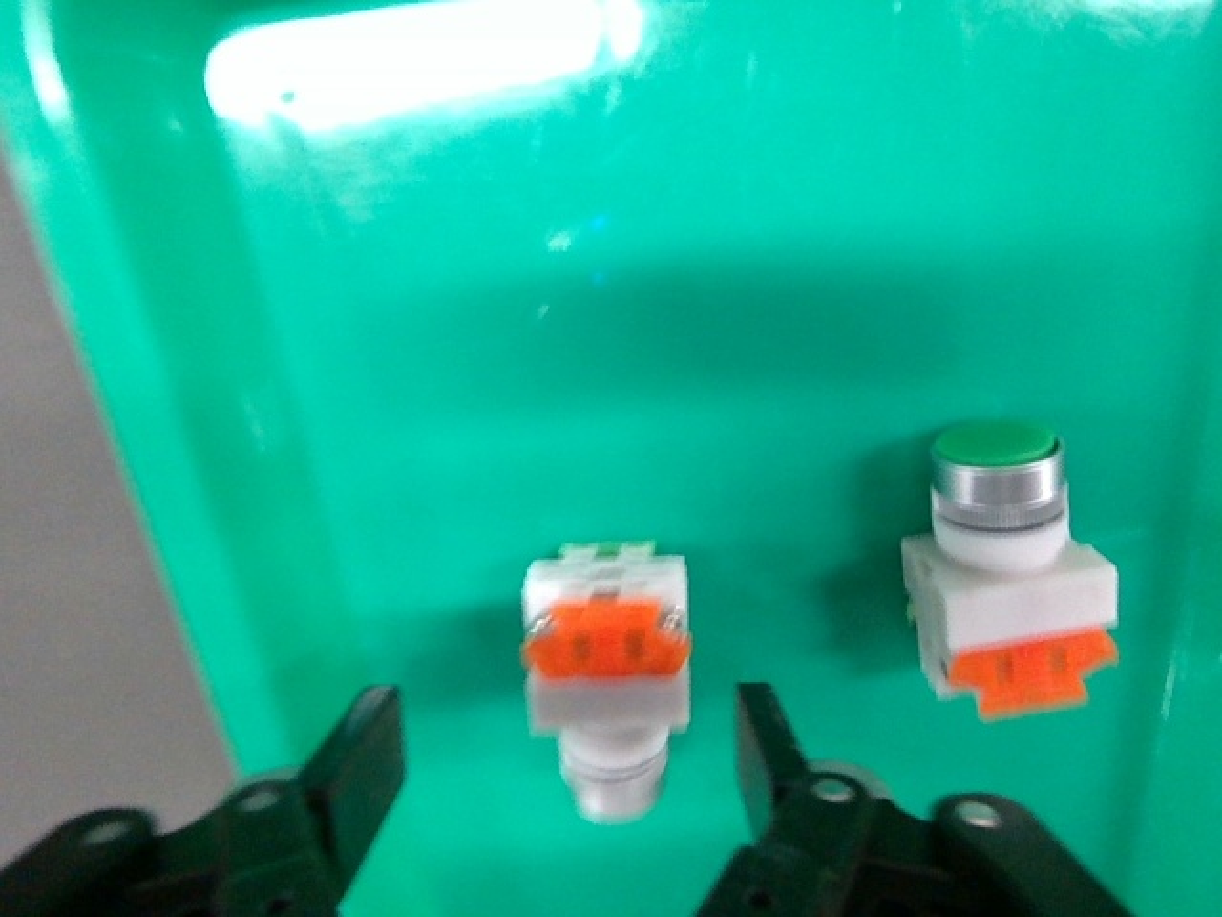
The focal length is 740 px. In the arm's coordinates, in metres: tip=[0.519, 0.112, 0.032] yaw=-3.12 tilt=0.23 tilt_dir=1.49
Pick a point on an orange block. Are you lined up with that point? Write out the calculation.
Orange block: pixel (1028, 677)
Where the gripper would land: (572, 725)
Gap right in the picture ≈ 0.102 m
Gap up in the picture ≈ 0.012 m
Picture right, in the arm's axes = (cos(yaw), sin(yaw)) = (cos(-3.12), sin(-3.12)) = (-1.000, -0.022)
Picture up, in the arm's axes = (-sin(yaw), cos(yaw)) = (0.022, -1.000)
Move = gap right × picture right + gap up × picture up = 0.102 × (-1.000, -0.022) + 0.012 × (0.022, -1.000) = (-0.102, -0.014) m
New position = tip + move = (0.519, 0.112) + (-0.102, -0.014) = (0.417, 0.098) m
Distance to move = √((-0.102)² + (-0.014)²) = 0.103 m
Lined up (within 0.02 m)? 0.103 ≥ 0.02, so no
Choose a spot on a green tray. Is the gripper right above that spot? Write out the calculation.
Green tray: pixel (443, 291)
Where the gripper would land: (572, 725)
Gap right in the picture ≈ -0.027 m
Gap up in the picture ≈ 0.097 m
Picture right, in the arm's axes = (cos(yaw), sin(yaw)) = (cos(-3.12), sin(-3.12)) = (-1.000, -0.022)
Picture up, in the arm's axes = (-sin(yaw), cos(yaw)) = (0.022, -1.000)
Move = gap right × picture right + gap up × picture up = -0.027 × (-1.000, -0.022) + 0.097 × (0.022, -1.000) = (0.029, -0.096) m
New position = tip + move = (0.519, 0.112) + (0.029, -0.096) = (0.548, 0.016) m
Distance to move = √(0.029² + (-0.096)²) = 0.100 m
Lined up (within 0.02 m)? 0.100 ≥ 0.02, so no
